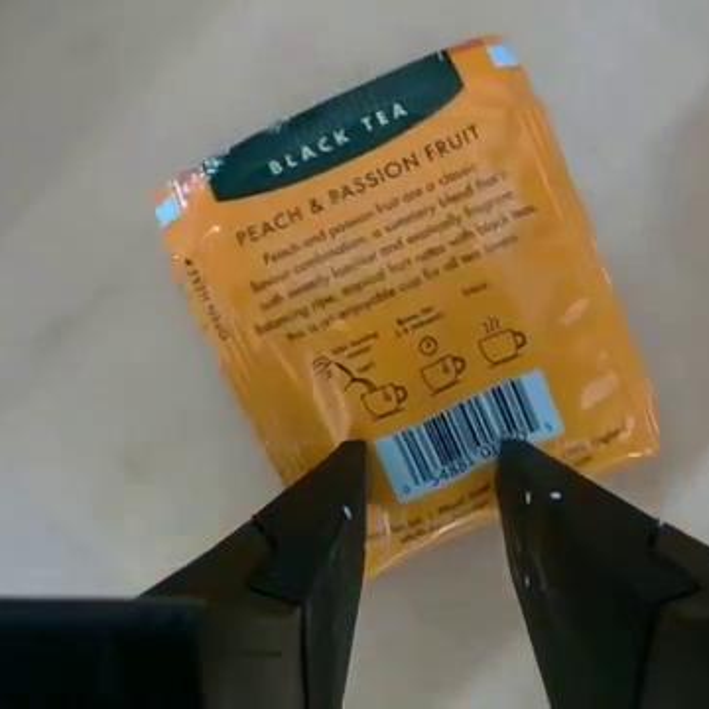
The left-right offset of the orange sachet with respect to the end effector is 0.7 centimetres to the left.
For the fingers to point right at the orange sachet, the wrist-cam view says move up.
